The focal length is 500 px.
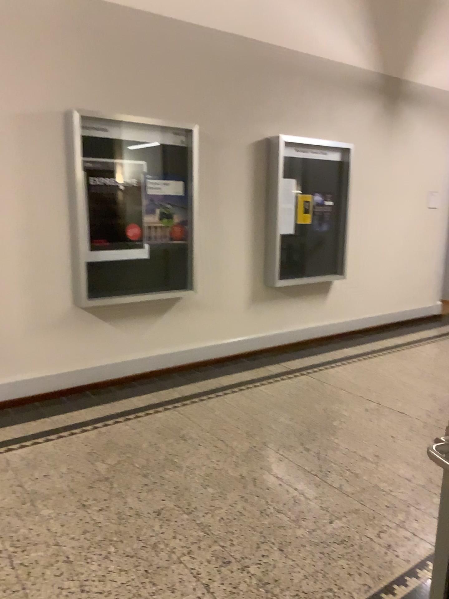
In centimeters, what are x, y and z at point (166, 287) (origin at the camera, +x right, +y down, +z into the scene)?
(-51, -5, 440)

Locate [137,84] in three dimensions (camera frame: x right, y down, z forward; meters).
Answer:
(-0.70, -1.70, 4.05)

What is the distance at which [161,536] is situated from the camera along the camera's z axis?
7.60 ft

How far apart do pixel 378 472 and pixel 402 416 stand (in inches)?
35.7

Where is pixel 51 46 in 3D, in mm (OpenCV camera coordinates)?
(-1250, -1786, 3619)

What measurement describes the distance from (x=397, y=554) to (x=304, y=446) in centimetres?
102

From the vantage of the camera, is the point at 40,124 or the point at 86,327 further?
the point at 86,327

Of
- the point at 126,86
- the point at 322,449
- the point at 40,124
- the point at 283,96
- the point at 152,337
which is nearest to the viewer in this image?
the point at 322,449

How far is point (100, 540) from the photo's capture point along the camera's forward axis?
7.46 feet

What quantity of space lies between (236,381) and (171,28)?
304 centimetres

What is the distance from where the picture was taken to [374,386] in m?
4.29

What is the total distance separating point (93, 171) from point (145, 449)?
213 centimetres

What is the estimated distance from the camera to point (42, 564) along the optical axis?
6.97 ft

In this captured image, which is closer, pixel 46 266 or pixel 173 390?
pixel 46 266

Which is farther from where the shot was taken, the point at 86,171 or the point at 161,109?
the point at 161,109

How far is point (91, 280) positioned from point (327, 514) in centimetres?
249

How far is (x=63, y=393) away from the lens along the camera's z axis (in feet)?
13.3

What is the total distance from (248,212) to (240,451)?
2.56 meters

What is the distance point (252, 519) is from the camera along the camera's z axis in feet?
8.06

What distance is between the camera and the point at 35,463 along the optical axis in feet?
9.63

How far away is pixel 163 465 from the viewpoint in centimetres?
294

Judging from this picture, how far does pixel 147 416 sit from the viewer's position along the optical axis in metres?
3.63

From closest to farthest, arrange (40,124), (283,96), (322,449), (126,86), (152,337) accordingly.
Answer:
(322,449)
(40,124)
(126,86)
(152,337)
(283,96)
